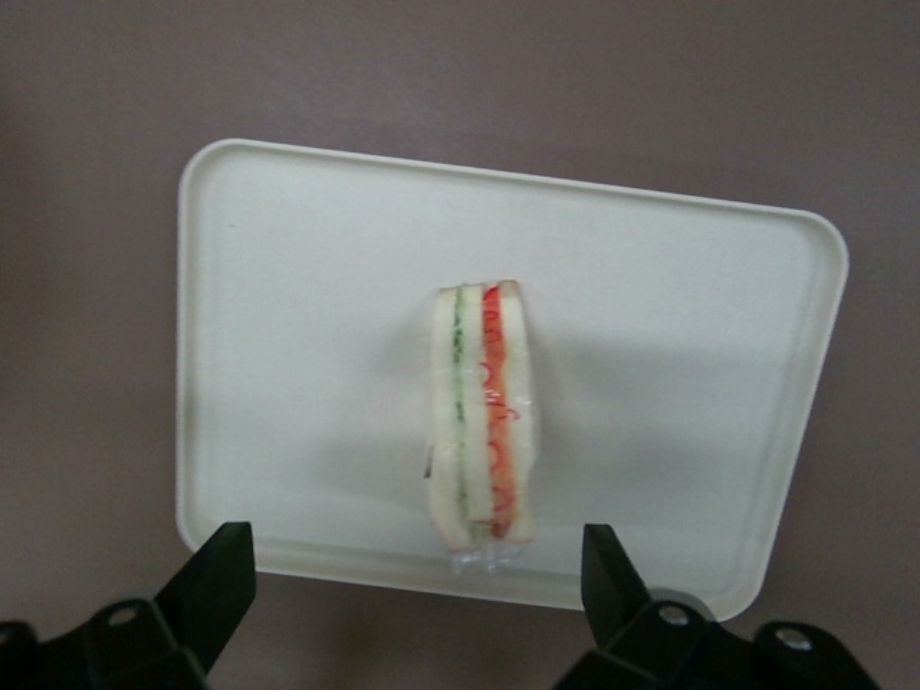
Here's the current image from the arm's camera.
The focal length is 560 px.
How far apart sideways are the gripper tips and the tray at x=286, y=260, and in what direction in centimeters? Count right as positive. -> -9.1
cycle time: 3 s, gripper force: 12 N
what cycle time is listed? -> 3 s
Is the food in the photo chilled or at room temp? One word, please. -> Unknown
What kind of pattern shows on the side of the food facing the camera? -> It has lengthwise stripes of white, green and red-orange.
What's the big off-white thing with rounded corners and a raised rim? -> a tray
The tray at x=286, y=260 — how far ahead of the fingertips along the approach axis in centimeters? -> 18.1
